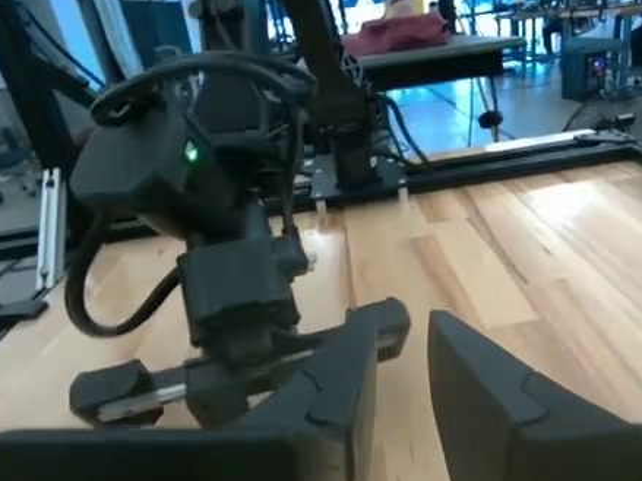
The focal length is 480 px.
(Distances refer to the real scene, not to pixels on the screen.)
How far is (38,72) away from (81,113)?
0.061 m

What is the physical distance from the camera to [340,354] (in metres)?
0.080

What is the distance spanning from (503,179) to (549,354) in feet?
1.169

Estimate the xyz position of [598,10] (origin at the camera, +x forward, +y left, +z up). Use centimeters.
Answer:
(375.8, -230.5, 190.2)

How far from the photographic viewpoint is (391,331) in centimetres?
28.9

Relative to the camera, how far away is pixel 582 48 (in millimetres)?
3766

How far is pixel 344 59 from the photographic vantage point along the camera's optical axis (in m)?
0.532

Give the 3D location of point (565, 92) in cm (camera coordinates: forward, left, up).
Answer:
(390.3, -209.1, 126.2)

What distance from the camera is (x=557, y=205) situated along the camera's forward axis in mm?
510

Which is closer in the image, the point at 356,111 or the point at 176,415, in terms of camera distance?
the point at 176,415

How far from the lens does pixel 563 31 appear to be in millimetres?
3985

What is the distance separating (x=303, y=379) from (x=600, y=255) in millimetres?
418

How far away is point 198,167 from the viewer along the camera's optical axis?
0.816 feet

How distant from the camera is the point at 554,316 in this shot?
0.339 metres

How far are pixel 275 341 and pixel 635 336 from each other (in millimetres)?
243

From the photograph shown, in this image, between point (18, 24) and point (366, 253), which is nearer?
point (366, 253)

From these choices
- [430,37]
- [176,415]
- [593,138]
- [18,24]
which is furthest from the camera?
[430,37]

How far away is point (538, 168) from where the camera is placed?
608 mm

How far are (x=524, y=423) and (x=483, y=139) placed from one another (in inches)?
50.02

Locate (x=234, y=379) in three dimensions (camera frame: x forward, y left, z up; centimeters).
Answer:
(25.1, 4.4, -7.3)

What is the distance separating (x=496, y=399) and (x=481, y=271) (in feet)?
1.208

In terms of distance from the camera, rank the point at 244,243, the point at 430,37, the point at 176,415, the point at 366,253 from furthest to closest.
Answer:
the point at 430,37 > the point at 366,253 > the point at 176,415 > the point at 244,243

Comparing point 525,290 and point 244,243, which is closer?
point 244,243
